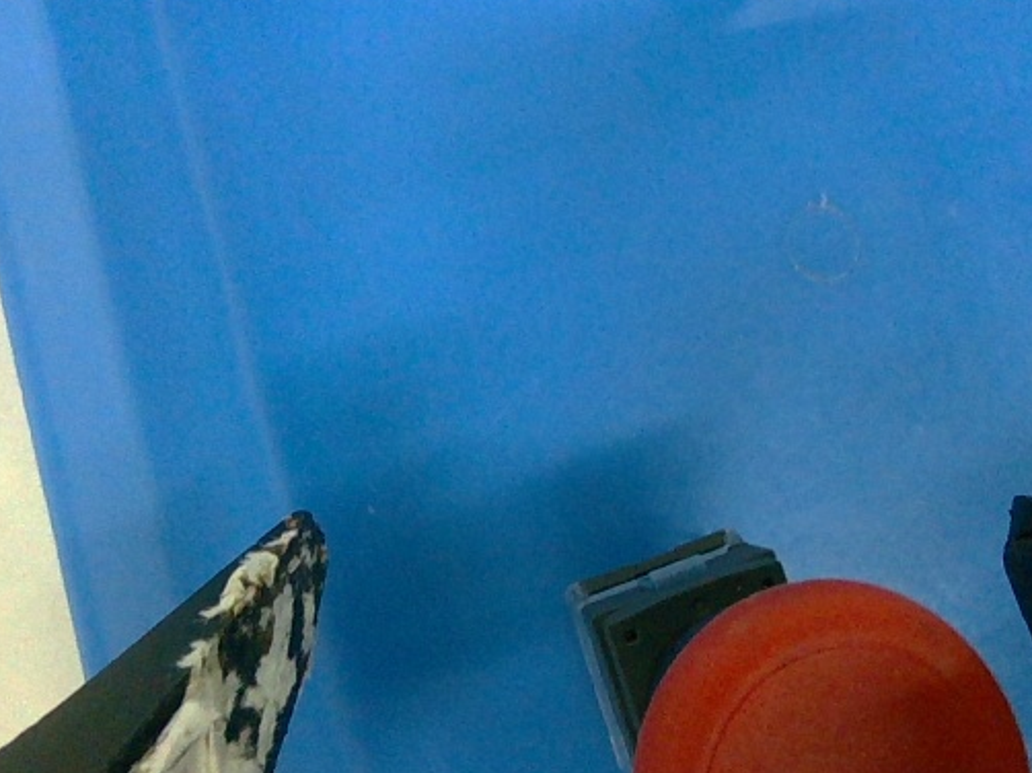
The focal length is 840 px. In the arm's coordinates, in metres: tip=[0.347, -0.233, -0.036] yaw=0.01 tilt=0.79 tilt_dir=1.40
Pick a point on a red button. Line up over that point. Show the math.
Red button: pixel (831, 704)
Going straight down, the gripper lands at: (611, 547)
Error right in the image ~ 0.007 m
Error up in the image ~ -0.015 m
Image right, in the arm's axes = (cos(yaw), sin(yaw)) = (cos(0.01), sin(0.01)) = (1.000, 0.010)
Image up, in the arm's axes = (-sin(yaw), cos(yaw)) = (-0.010, 1.000)
Move = error right * image right + error up * image up = 0.007 * (1.000, 0.010) + (-0.015) * (-0.010, 1.000) = (0.007, -0.015) m
Goal = tip + move = (0.347, -0.233) + (0.007, -0.015) = (0.354, -0.248) m
Length of the move = sqrt(0.007**2 + (-0.015)**2) = 0.017 m
Already lined up (within 0.02 m)? 0.017 < 0.02, so yes
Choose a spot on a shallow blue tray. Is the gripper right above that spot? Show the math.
Shallow blue tray: pixel (443, 249)
Going straight down, the gripper lands at: (611, 547)
Error right in the image ~ -0.029 m
Error up in the image ~ 0.053 m
Image right, in the arm's axes = (cos(yaw), sin(yaw)) = (cos(0.01), sin(0.01)) = (1.000, 0.010)
Image up, in the arm's axes = (-sin(yaw), cos(yaw)) = (-0.010, 1.000)
Move = error right * image right + error up * image up = -0.029 * (1.000, 0.010) + 0.053 * (-0.010, 1.000) = (-0.030, 0.053) m
Goal = tip + move = (0.347, -0.233) + (-0.030, 0.053) = (0.317, -0.180) m
Length of the move = sqrt((-0.030)**2 + 0.053**2) = 0.061 m
Lined up (within 0.02 m)? 0.061 >= 0.02, so no
